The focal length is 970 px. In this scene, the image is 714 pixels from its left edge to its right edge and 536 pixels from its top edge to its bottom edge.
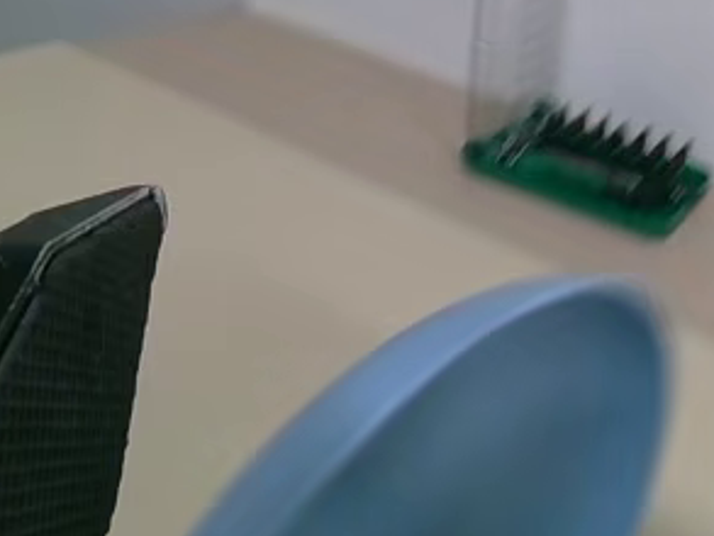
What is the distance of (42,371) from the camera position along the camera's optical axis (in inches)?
2.84

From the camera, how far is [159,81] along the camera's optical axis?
0.773 metres

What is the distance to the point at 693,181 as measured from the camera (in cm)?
64.7

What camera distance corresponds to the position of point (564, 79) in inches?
28.84

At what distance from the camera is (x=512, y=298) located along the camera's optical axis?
174 millimetres

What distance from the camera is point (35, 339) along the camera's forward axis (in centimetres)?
7.1

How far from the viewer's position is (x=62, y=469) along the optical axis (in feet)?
0.248

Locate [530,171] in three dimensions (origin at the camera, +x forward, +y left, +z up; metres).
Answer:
(0.643, -0.117, 0.065)

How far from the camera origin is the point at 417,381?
15.3 centimetres

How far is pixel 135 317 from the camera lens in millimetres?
94

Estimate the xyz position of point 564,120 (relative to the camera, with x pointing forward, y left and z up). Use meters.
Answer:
(0.713, -0.156, 0.111)
